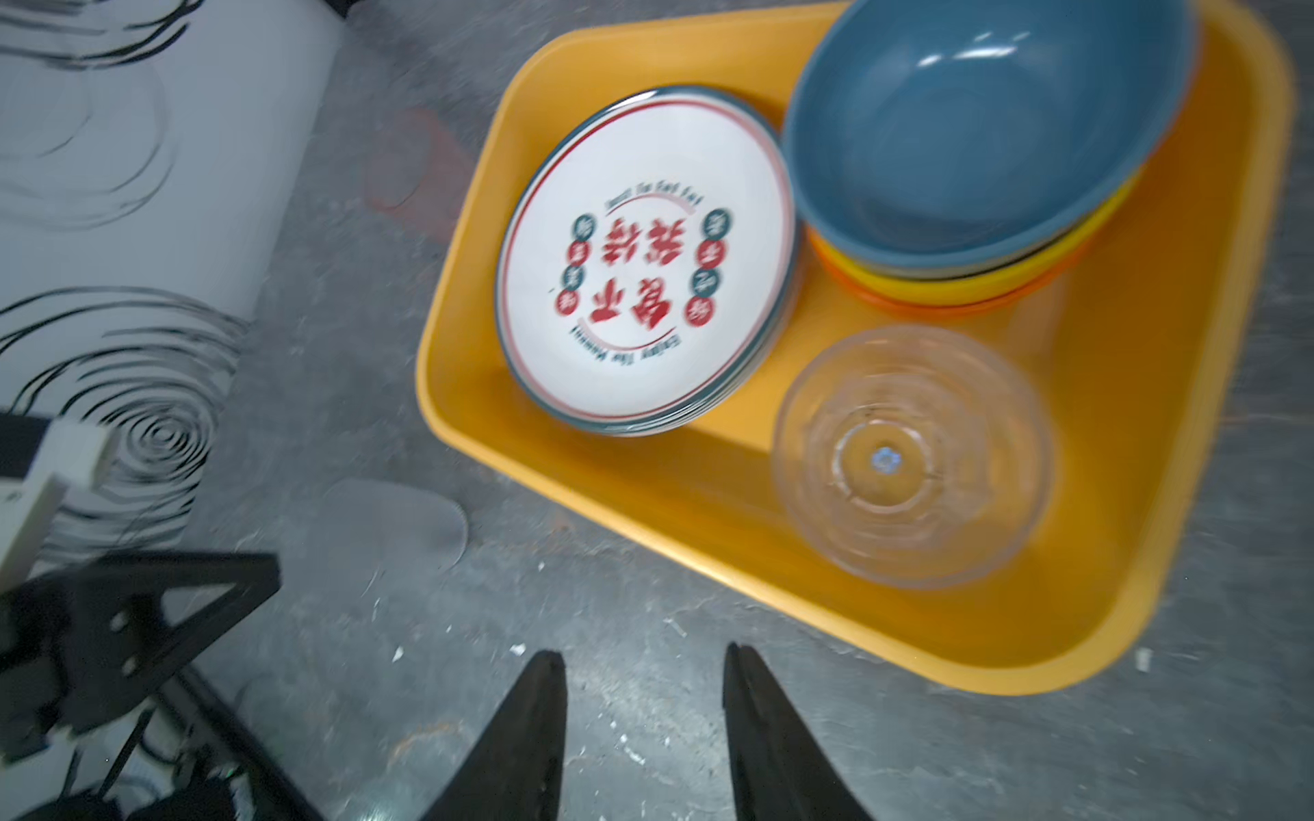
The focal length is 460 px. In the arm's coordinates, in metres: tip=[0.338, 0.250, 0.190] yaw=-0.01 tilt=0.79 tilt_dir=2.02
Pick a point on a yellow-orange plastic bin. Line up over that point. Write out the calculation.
Yellow-orange plastic bin: at (1156, 386)
Going straight down, the gripper lands at: (742, 595)
Offset right in the picture ≈ 0.144 m
Offset up in the picture ≈ 0.070 m
Picture right, in the arm's axes = (cos(yaw), sin(yaw)) = (cos(-0.01), sin(-0.01)) = (1.000, -0.010)
Picture up, in the arm's axes = (-sin(yaw), cos(yaw)) = (0.010, 1.000)
Move = offset right × picture right + offset up × picture up = 0.144 × (1.000, -0.010) + 0.070 × (0.010, 1.000) = (0.145, 0.069) m
New position = tip + move = (0.338, 0.250) + (0.145, 0.069) = (0.483, 0.319) m
Distance to move = √(0.145² + 0.069²) = 0.161 m
Lined up before moving (within 0.02 m)? 0.161 ≥ 0.02, so no
